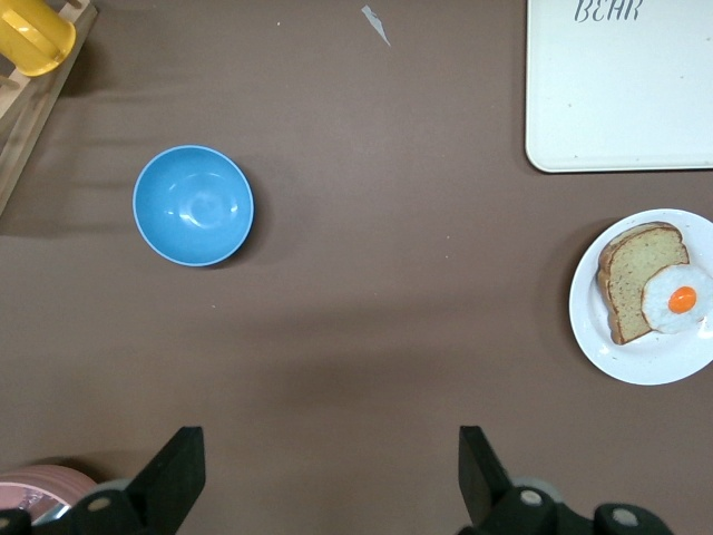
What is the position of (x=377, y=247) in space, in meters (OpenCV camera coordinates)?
(0.021, -0.031, 0.542)

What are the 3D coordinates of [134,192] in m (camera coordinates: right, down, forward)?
(-0.254, -0.090, 0.483)

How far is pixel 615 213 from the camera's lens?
545mm

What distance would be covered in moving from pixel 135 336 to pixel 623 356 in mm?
625

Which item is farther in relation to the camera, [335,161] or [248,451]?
[248,451]

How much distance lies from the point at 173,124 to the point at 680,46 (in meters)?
0.621

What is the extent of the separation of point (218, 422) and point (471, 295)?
0.368 metres

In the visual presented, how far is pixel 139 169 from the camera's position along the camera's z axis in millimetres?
524

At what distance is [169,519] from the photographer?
124 mm

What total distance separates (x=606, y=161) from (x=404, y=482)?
0.490m

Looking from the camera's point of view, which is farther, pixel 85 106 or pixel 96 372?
pixel 96 372

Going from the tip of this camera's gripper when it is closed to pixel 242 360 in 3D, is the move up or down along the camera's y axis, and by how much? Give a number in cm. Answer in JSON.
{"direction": "down", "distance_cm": 5.1}

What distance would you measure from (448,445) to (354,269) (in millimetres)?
267

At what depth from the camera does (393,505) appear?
22.89 inches

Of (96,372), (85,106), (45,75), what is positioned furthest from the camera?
(96,372)

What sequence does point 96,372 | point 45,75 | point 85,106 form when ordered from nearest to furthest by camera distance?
1. point 45,75
2. point 85,106
3. point 96,372

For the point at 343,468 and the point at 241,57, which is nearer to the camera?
the point at 241,57

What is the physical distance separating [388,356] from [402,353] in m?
0.019

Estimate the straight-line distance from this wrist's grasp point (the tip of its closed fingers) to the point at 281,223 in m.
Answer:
0.401

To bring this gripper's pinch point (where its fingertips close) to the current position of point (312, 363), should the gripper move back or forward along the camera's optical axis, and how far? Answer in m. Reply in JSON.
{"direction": "forward", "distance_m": 0.393}

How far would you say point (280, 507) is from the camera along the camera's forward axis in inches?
22.78

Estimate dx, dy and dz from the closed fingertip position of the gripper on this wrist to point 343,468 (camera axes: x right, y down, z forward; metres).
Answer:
(-0.012, 0.200, 0.410)

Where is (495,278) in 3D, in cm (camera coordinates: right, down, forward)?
(17.2, 0.7, 55.0)

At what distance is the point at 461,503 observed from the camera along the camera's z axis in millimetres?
582

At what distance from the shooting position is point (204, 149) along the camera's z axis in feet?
1.569

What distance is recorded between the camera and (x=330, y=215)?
53.6 cm

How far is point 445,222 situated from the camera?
54.0 cm
